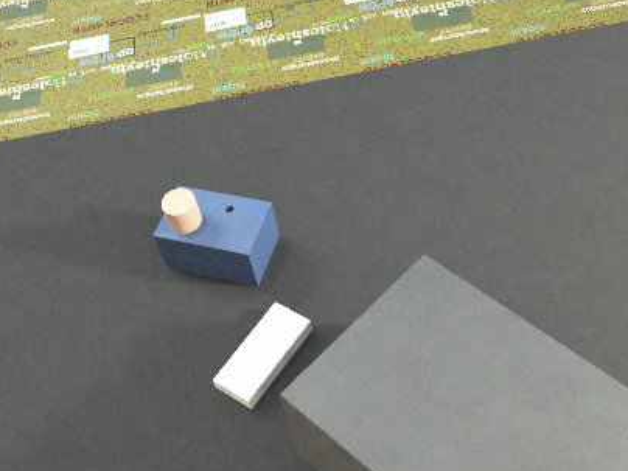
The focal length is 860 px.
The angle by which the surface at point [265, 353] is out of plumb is 90°.
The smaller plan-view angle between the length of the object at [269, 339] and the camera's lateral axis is 55°.
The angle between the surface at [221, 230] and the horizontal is 0°.
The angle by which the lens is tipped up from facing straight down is 38°.
